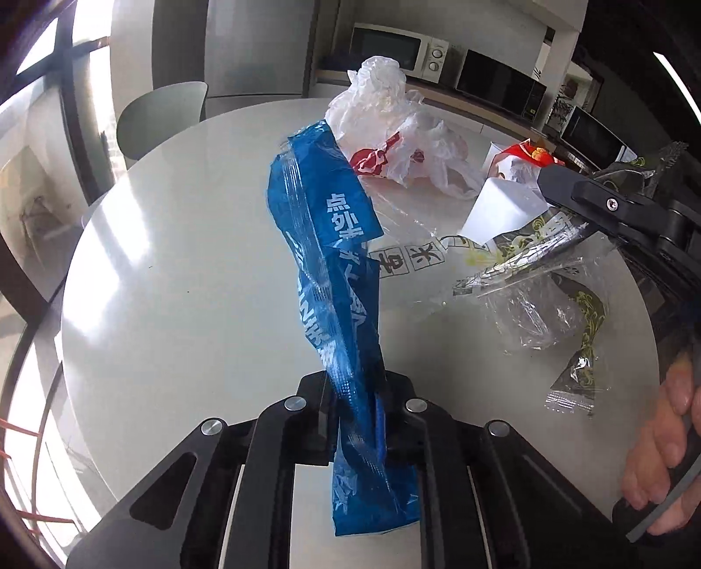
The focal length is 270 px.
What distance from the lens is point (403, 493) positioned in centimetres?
7.3

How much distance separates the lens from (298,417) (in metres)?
0.072

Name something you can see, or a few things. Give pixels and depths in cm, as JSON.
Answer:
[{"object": "crumpled white plastic bag", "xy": [386, 110], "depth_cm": 19.5}, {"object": "white round table", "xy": [175, 280], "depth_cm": 14.1}, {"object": "pale chair", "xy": [162, 114], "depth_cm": 59.6}, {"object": "long blue plastic wrapper", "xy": [327, 245], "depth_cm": 9.3}]

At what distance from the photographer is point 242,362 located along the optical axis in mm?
119

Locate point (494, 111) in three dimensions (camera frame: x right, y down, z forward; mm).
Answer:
(642, -817, 918)

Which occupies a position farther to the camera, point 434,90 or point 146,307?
point 434,90

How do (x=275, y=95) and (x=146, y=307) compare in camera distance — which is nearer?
(x=146, y=307)

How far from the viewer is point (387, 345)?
13.9 centimetres

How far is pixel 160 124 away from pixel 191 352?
3.219 ft

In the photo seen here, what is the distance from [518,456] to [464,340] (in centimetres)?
10.0

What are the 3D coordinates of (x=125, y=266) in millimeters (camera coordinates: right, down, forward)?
(-163, -16, 139)

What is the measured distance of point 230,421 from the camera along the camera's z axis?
0.328 ft

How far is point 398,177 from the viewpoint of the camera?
0.219 m

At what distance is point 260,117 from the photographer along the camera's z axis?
0.357 m

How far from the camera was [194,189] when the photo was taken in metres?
0.204

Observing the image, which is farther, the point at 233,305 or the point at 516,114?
the point at 516,114

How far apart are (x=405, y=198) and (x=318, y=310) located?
178mm

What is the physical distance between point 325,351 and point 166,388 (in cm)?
8.7
